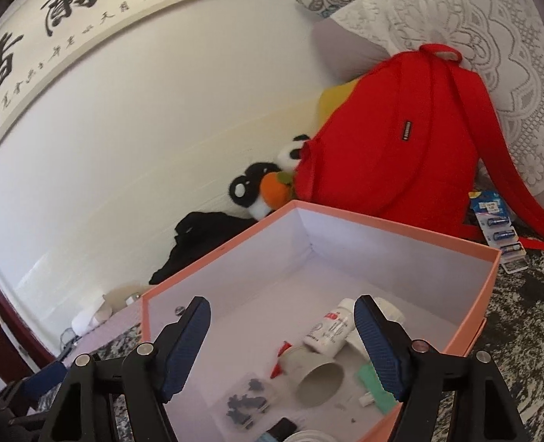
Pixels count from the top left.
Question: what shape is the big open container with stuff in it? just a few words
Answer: rectangular, like an open box

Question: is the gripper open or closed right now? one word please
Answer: open

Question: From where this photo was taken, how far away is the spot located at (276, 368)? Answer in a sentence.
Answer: It's 264 millimetres away.

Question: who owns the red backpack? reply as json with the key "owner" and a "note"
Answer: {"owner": null, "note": "can't tell who owns it from the photo"}

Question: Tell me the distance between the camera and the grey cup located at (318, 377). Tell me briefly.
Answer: About 220 millimetres from the camera.

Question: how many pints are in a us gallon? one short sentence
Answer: there are 8 pints in a us gallon.

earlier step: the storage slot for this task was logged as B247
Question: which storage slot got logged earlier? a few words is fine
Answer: slot B247

